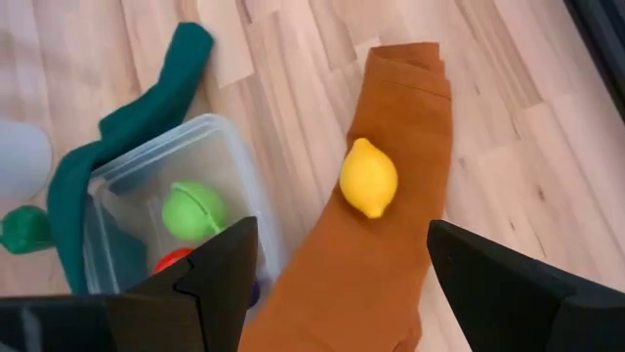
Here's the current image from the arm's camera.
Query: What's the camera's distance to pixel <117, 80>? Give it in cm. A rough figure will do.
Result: Roughly 37 cm
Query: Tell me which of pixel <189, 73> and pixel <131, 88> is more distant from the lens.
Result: Pixel <131, 88>
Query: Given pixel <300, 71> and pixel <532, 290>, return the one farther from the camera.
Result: Pixel <300, 71>
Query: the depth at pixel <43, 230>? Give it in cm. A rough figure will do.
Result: Roughly 34 cm
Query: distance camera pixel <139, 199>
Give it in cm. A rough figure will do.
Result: Roughly 34 cm
